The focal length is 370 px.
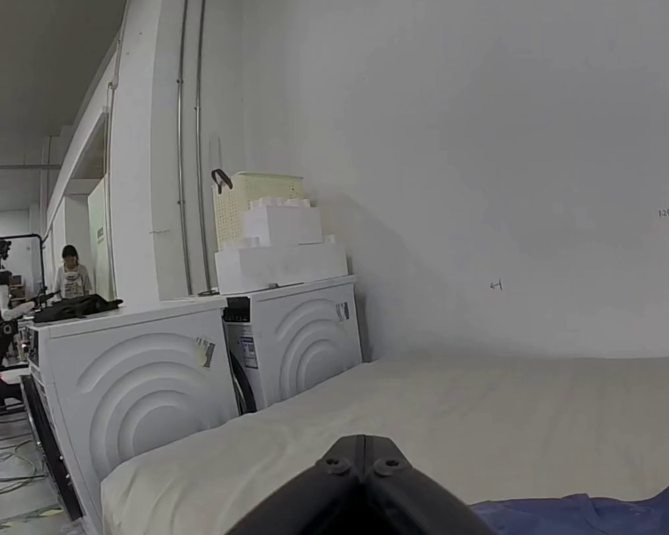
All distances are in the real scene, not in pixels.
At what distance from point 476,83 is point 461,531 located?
5.030 feet

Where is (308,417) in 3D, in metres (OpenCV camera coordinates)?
(-0.071, 0.391, 0.920)

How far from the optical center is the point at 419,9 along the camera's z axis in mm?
1389

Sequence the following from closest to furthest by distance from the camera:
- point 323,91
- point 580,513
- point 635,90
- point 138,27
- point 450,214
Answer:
point 580,513, point 635,90, point 450,214, point 323,91, point 138,27

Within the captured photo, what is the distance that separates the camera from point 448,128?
1375 millimetres

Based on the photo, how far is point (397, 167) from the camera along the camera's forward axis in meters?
1.550

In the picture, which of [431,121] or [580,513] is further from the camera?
[431,121]

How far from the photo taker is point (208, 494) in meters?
0.584

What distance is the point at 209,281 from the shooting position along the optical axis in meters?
2.001

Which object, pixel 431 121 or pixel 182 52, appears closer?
pixel 431 121

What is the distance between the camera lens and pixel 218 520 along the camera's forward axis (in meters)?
0.506

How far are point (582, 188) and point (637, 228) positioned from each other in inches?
9.34

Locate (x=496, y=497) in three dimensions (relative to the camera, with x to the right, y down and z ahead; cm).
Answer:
(24.5, 35.8, 46.8)

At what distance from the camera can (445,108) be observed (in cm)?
137.3

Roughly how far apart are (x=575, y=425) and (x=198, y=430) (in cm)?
97.5

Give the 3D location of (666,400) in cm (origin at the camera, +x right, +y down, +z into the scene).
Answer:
(74.1, 29.8, 57.6)

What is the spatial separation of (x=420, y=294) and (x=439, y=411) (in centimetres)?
73.2

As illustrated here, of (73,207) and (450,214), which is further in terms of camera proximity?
(73,207)

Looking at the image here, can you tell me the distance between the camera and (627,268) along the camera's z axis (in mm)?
972

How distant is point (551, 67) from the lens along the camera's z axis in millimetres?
1071

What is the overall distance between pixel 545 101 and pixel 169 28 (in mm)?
2124

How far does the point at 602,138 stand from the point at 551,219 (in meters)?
0.344

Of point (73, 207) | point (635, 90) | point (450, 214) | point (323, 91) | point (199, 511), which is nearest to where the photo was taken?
point (199, 511)
